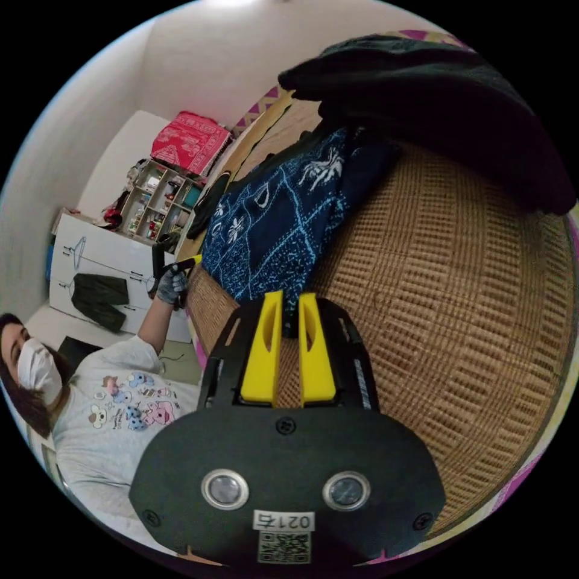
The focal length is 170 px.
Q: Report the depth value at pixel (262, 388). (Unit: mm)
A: 61
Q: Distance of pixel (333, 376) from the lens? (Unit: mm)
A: 65
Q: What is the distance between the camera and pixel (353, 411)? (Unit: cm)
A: 4.6
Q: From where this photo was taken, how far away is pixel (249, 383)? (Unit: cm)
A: 6.2
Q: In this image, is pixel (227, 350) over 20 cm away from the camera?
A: No
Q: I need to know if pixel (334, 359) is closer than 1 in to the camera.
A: No
